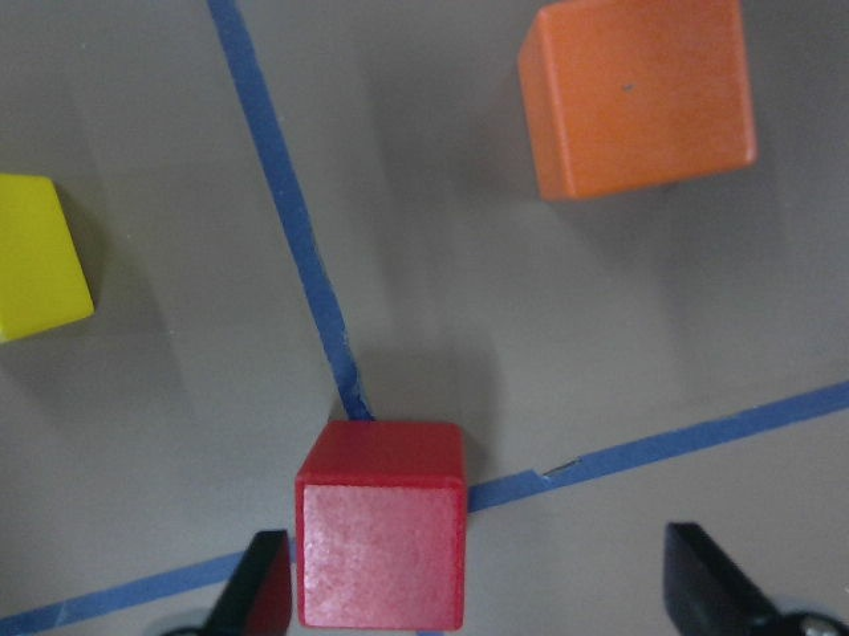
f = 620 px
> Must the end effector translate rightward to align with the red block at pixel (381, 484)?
no
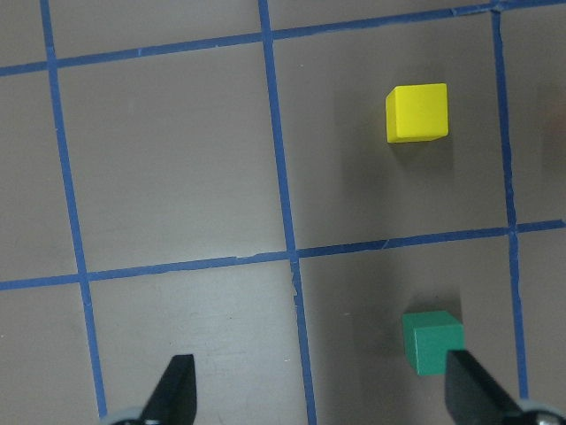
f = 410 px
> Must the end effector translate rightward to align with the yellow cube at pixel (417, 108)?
yes
